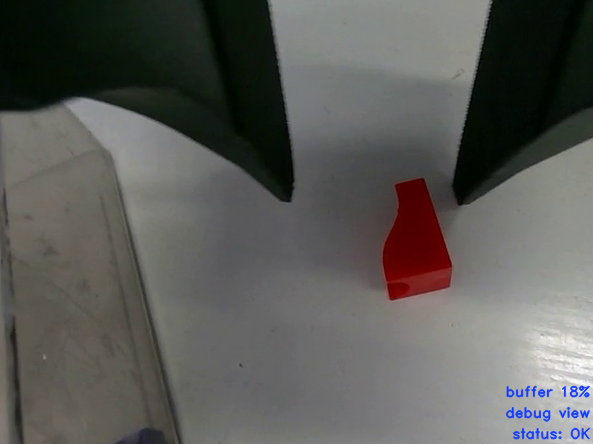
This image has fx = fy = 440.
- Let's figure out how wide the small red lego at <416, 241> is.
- 1.7 centimetres
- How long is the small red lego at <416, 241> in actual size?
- 3.5 centimetres
